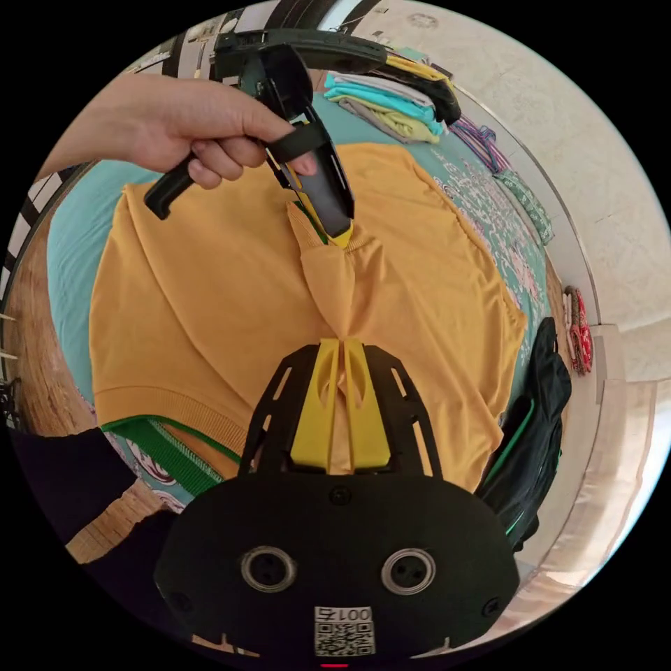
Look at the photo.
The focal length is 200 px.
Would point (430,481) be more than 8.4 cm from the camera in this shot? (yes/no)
No
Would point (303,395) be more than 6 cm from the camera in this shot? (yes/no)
Yes
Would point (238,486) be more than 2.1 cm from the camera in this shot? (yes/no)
Yes
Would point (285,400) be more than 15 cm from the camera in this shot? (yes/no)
No
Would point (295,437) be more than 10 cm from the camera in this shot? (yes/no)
No
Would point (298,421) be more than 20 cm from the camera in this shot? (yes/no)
No
